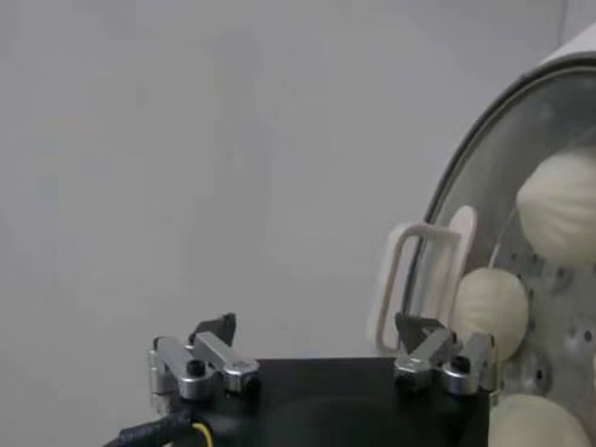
Report the point-to-point distance between pixel 120,159 and the cover near 474,182. Answer in metres. 0.47
Which is farther out, the cover near 474,182 or pixel 120,159? pixel 120,159
Camera distance of pixel 136,90? Answer in metres. 0.59
Say the depth of pixel 86,388. Answer in metres. 0.55
how far between pixel 86,388 and pixel 165,281
Answer in metres. 0.18
Along the viewing direction, how far away is pixel 426,37? Answer in metres. 0.63
What's the z-distance of pixel 382,23 from the camera? Answer in metres. 0.62
Depth to pixel 276,255, please. Answer in metres. 0.58
